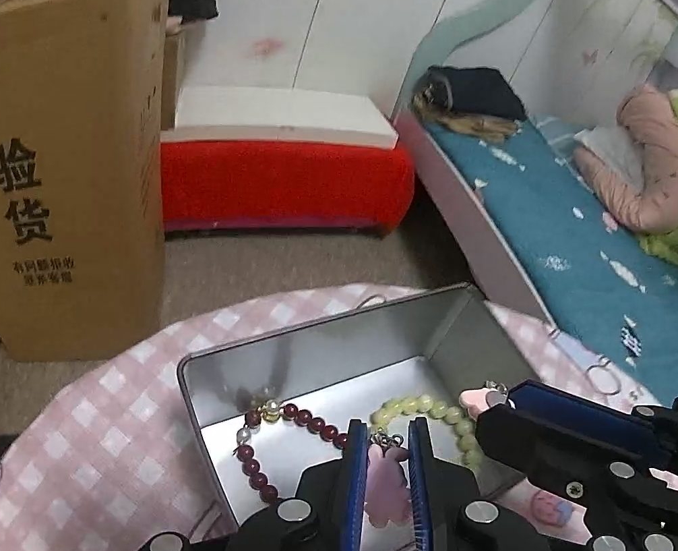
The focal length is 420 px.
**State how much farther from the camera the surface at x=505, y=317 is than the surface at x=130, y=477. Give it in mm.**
126 millimeters

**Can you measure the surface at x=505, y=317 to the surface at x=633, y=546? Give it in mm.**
244 millimeters

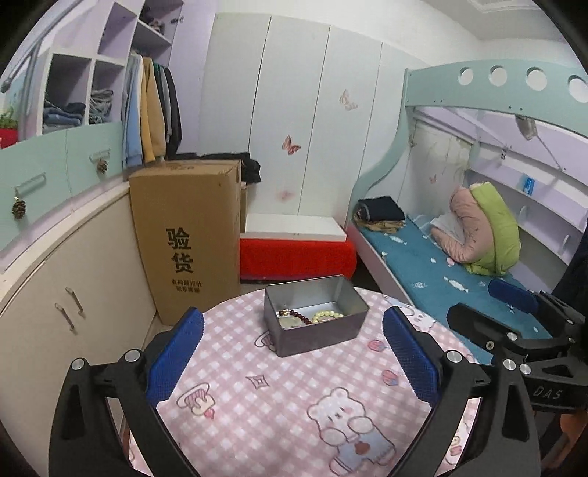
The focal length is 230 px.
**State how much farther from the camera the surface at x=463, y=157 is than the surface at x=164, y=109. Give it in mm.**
633 millimeters

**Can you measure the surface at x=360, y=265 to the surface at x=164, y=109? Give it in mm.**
1737 millimeters

